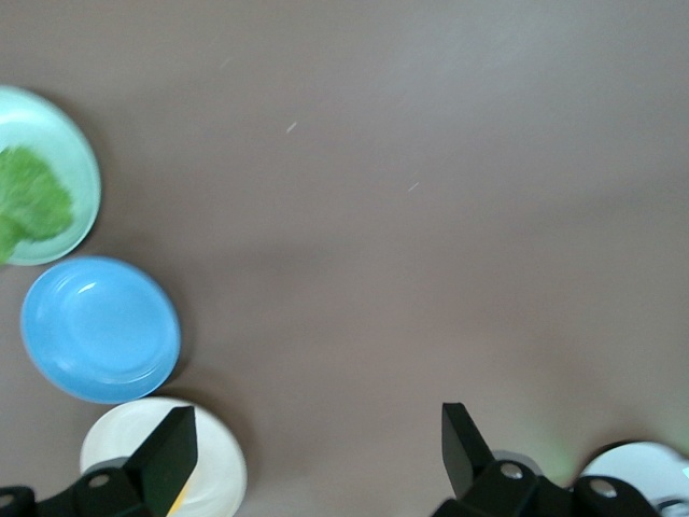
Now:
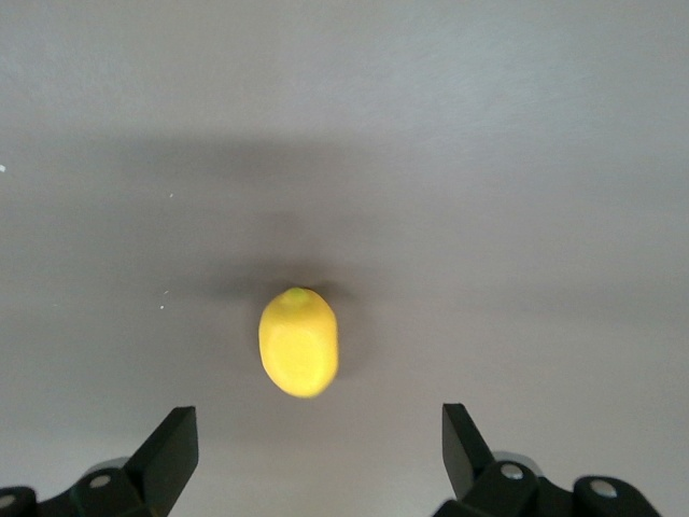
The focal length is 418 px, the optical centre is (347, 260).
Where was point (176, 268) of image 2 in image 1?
[416, 157]
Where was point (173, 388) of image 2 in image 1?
[434, 251]
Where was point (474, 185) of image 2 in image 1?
[601, 16]
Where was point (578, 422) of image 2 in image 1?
out of view
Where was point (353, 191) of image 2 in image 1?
[521, 54]
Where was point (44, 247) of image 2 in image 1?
[327, 177]
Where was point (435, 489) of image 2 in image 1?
[647, 263]
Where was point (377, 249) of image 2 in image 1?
[548, 88]
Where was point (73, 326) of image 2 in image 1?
[356, 229]
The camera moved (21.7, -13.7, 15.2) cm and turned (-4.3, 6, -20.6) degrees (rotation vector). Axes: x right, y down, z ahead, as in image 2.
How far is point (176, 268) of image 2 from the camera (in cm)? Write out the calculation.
Match in image 1: (416, 157)
Lens distortion: small
Without the rotation = (416, 157) rotated by (4.3, -6, 20.6) degrees = (411, 149)
Shift in x = 411 - 176 = 235 px
Pixels from centre = 411 - 347 = 64 px
Depth = (focal length * move right - pixels from centre * move ahead) / shift = (418 * 21.7 - 64 * 15.2) / 235 = (9070.6 - 972.8) / 235 = 8097.8 / 235 = 34.5 cm
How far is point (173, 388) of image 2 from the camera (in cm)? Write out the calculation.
Match in image 1: (434, 251)
Lens distortion: small
Without the rotation = (434, 251) rotated by (4.3, -6, 20.6) degrees = (393, 244)
Shift in x = 393 - 173 = 220 px
Pixels from centre = 393 - 347 = 46 px
Depth = (focal length * move right - pixels from centre * move ahead) / shift = (418 * 21.7 - 46 * 15.2) / 220 = (9070.6 - 699.2) / 220 = 8371.4 / 220 = 38.1 cm
